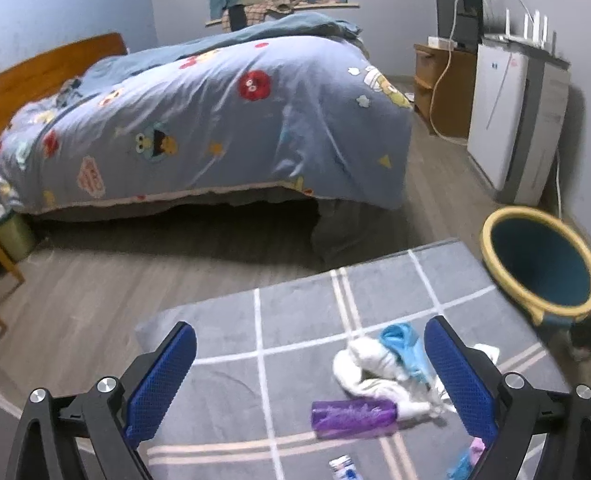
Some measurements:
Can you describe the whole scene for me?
A bedroom is seen from above a grey checked surface holding a few small items, with two dark gripper fingers with blue pads at the edges. Behind it is a bed with a patterned blue-grey cover, on a wood-look floor. A white and grey appliance stands by the wall on the right.
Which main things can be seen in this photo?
A bed, a bedside cabinet, a white and grey appliance, a round bin with a yellow rim, a grey checked surface, crumpled white and blue material, a purple cylindrical item and two gripper fingers.
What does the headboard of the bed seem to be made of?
It seems to be made of wood.
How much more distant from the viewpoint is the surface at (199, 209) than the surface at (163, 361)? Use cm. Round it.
95
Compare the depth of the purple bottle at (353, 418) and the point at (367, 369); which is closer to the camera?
purple bottle
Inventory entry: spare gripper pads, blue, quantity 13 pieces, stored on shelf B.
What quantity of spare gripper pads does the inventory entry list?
The entry lists 13 pieces.
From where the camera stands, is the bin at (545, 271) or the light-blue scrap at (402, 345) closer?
light-blue scrap
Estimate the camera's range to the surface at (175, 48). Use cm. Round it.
97
